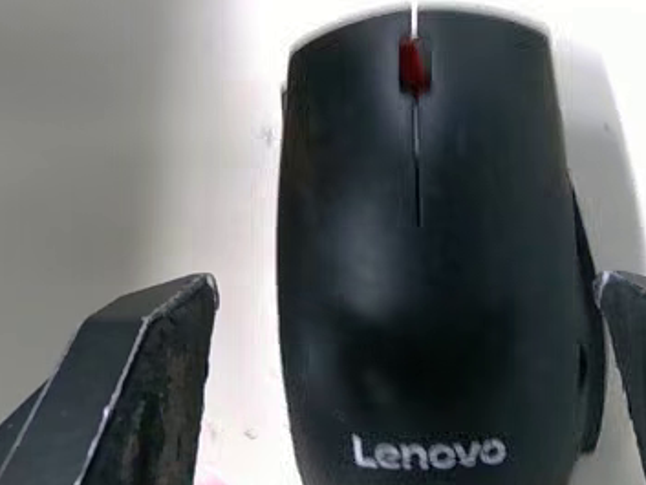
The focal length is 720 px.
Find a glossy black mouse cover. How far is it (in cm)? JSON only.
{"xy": [441, 334], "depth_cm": 11.8}
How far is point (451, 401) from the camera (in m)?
0.115
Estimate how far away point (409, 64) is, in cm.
13.7
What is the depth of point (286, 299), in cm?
13.8
